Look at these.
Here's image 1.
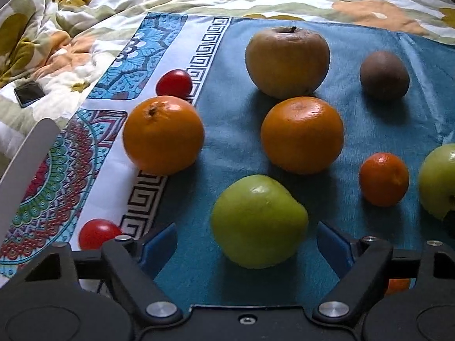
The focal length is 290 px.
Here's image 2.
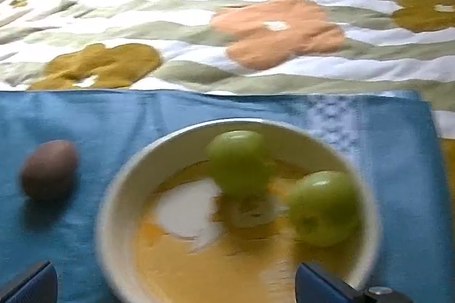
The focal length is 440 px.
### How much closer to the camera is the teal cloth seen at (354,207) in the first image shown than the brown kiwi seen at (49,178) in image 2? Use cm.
17.5 centimeters.

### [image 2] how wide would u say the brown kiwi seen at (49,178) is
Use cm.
~5.0 centimeters.

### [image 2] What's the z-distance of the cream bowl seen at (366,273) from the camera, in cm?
~25.4 centimeters.

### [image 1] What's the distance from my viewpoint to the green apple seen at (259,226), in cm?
~14.2 centimeters.

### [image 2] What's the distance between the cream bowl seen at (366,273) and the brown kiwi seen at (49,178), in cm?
~25.7 centimeters.

